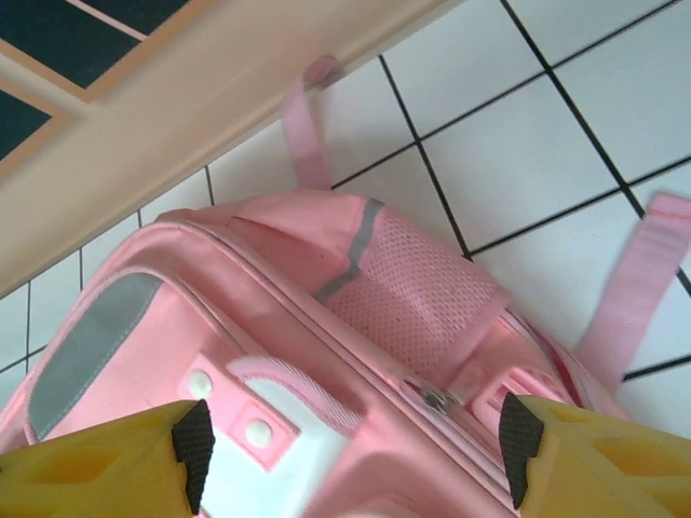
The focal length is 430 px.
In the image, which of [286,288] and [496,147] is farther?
[496,147]

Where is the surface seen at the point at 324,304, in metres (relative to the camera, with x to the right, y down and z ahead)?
(-0.012, 0.024, 0.247)

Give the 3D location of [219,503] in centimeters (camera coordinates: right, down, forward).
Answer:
(-5.5, 10.5, 18.5)

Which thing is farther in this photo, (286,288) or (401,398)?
(286,288)

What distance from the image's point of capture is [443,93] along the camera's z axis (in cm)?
32.6

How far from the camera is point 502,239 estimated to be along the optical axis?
0.278 meters

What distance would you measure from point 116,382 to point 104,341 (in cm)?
2.4

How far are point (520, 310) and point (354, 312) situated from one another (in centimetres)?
10.5

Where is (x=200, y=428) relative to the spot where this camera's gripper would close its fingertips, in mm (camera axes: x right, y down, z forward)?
(-32, 0, -5)

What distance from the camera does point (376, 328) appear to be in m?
0.239

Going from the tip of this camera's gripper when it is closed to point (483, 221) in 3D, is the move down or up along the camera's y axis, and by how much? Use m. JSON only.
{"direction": "up", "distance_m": 0.063}

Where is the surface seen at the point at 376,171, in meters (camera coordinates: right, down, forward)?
(0.025, -0.073, 0.336)

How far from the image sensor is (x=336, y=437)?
0.183 metres

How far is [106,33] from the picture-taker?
0.320 metres

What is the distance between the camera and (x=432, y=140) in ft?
1.049

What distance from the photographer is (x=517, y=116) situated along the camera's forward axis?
0.966 feet

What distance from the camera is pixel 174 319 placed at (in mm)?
221

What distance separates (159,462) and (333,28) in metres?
0.370

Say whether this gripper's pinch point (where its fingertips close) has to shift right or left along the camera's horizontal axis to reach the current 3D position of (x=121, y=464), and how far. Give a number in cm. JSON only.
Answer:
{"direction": "left", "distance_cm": 3.6}

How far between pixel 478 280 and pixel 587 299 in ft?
0.238

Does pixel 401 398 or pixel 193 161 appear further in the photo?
pixel 193 161

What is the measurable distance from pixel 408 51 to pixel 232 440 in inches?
12.56

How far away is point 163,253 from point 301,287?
83 millimetres

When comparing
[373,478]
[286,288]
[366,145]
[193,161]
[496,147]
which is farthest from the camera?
[193,161]

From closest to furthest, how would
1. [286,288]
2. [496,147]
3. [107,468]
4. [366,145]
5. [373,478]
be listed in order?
[107,468]
[373,478]
[286,288]
[496,147]
[366,145]

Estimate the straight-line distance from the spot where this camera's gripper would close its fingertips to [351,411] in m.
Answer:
0.100

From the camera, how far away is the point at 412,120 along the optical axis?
1.090 feet
